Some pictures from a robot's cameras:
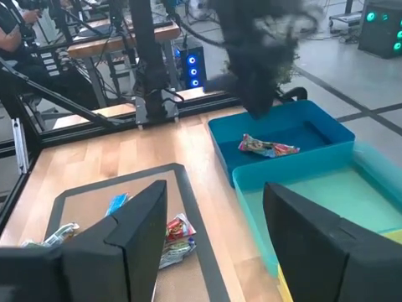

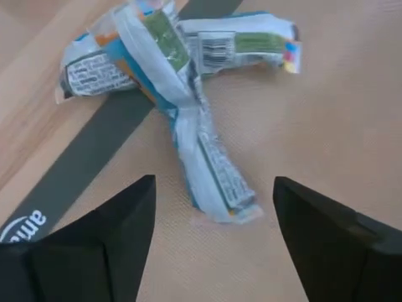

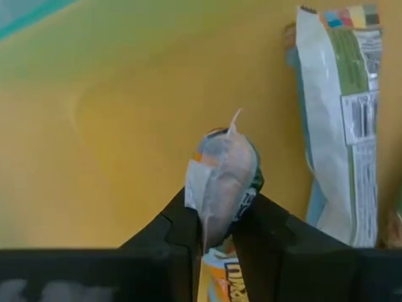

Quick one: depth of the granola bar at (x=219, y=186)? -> Roughly 0.077 m.
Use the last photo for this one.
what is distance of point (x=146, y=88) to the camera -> Roughly 0.137 m.
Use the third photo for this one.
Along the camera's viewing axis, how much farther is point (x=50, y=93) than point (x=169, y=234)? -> Roughly 0.078 m.
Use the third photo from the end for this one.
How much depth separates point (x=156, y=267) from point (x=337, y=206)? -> Roughly 0.393 m.
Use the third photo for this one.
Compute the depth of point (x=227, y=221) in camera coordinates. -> Roughly 0.080 m.
